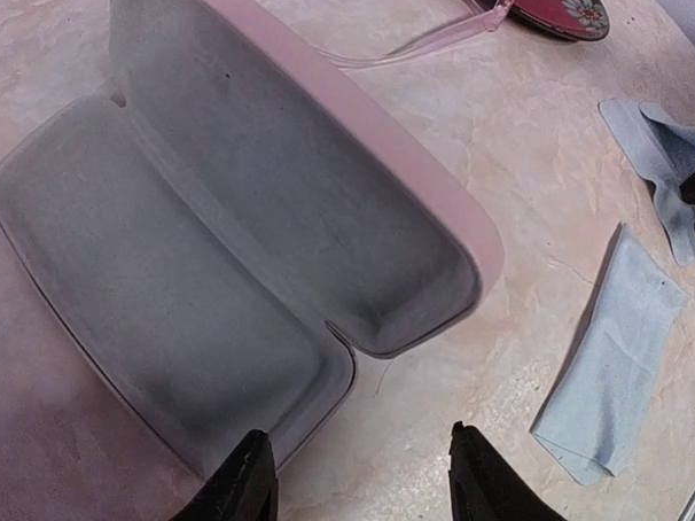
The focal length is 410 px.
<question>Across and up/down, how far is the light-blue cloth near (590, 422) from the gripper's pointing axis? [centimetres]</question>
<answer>11.2 cm right, 6.2 cm down</answer>
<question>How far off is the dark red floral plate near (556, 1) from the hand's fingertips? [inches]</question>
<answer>approx. 13.5 in</answer>
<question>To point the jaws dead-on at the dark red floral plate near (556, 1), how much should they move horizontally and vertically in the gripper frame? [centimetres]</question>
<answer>16.3 cm right, 15.2 cm up</answer>
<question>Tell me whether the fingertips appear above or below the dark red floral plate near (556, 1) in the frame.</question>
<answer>below</answer>
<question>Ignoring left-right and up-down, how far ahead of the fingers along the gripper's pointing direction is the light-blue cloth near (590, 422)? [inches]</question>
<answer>approx. 1.8 in</answer>
